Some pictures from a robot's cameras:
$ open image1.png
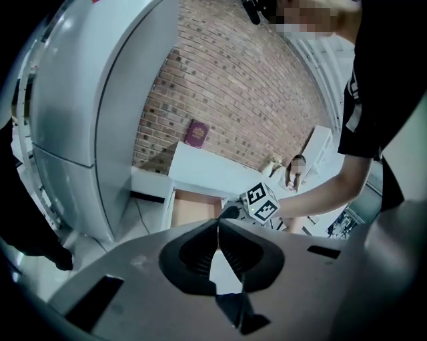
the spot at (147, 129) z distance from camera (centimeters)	66.1
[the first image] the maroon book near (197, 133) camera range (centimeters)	76.7
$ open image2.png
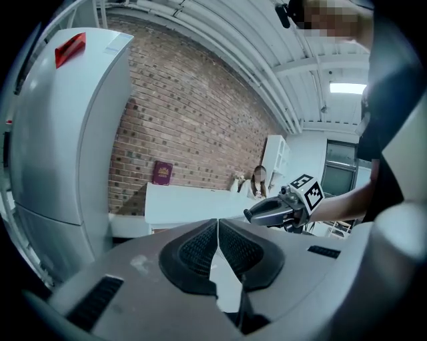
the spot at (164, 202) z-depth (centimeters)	58.0
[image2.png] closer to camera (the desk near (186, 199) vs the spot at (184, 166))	desk near (186, 199)
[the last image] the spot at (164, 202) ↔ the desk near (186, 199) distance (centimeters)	19.2
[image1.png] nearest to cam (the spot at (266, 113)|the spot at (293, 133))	spot at (266, 113)
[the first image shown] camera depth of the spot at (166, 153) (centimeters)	80.5
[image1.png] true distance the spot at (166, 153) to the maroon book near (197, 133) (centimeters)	31.9
